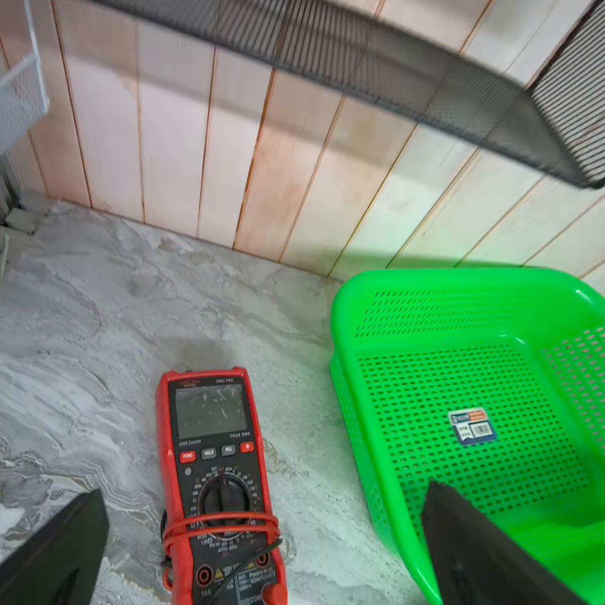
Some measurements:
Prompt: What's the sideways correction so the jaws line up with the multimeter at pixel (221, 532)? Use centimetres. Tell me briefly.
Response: About 2.9 centimetres left.

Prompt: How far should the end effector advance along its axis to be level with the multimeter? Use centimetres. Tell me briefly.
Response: About 7.7 centimetres.

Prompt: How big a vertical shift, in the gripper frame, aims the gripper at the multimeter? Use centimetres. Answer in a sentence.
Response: The multimeter is 13.9 centimetres down.

